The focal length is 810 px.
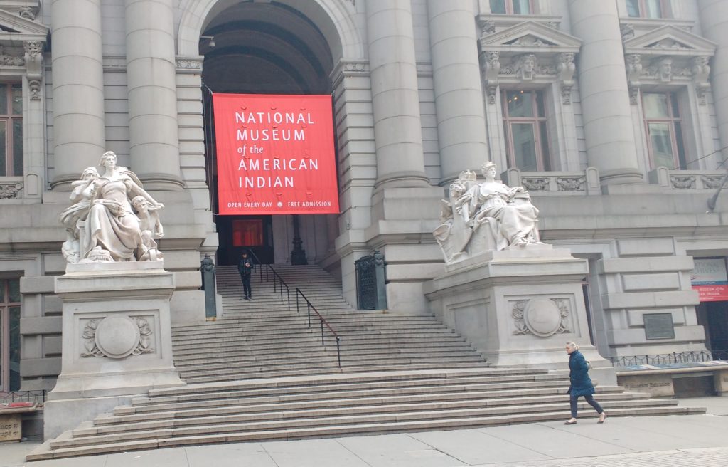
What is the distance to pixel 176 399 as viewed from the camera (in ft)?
51.1

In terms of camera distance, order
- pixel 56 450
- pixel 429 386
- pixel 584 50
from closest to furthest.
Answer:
pixel 56 450
pixel 429 386
pixel 584 50

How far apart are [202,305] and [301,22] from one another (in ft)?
39.5

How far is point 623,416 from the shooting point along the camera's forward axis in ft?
50.2

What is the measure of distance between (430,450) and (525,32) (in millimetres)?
18616

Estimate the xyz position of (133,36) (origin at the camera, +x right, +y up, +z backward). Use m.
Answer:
(-6.84, 5.83, -24.02)

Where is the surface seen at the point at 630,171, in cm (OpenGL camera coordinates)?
(873, 204, -2656)

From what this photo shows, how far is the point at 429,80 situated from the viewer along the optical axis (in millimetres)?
26812

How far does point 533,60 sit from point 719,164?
7.53 m

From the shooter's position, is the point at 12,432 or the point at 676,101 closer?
the point at 12,432

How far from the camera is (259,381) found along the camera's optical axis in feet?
52.7

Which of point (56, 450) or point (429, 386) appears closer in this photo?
point (56, 450)

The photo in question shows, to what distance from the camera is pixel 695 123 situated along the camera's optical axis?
28594 mm

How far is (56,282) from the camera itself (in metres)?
16.5

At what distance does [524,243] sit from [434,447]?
25.3 ft

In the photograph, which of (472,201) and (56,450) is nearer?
(56,450)

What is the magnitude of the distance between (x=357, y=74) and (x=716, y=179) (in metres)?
12.7

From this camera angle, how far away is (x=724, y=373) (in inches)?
787

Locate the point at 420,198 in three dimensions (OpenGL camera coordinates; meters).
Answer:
(1.71, 1.04, -24.44)

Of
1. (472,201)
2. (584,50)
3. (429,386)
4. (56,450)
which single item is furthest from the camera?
(584,50)

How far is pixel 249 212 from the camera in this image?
79.3ft

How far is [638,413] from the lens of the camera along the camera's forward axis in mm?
15438

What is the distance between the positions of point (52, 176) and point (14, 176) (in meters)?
1.12
